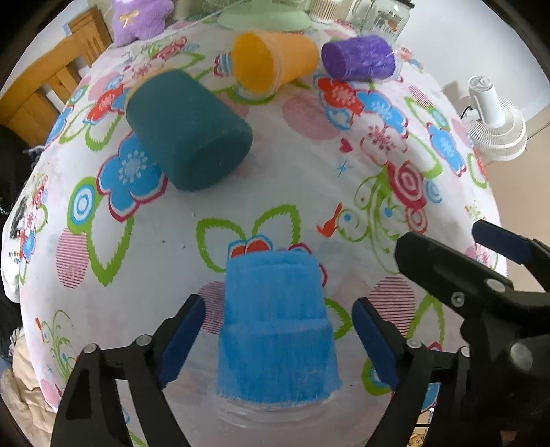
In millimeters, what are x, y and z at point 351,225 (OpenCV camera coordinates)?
(59, -12, 162)

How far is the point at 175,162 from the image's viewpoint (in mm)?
110

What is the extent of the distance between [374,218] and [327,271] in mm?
63

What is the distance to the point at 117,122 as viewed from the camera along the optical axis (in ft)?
0.524

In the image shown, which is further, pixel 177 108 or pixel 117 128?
pixel 117 128

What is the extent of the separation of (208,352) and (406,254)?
13.9 centimetres

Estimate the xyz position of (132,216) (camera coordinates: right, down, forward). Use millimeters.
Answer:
(-119, -19, 144)

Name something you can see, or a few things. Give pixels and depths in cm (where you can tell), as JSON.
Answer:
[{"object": "dark green cup", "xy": [187, 132], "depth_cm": 10.5}, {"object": "purple cup", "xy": [359, 58]}, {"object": "orange cup", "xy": [272, 62], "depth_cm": 13.0}, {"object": "blue cup", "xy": [276, 330]}]

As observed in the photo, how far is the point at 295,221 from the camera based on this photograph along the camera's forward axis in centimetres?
15.7

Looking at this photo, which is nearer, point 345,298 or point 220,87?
point 345,298

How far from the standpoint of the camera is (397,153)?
0.603ft

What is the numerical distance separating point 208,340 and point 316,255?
0.101 meters

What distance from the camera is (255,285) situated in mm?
101

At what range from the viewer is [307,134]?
6.87 inches

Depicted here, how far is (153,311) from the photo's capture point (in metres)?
0.133

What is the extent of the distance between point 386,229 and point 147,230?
0.646ft

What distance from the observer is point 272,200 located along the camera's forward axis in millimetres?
158

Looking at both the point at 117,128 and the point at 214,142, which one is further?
the point at 117,128
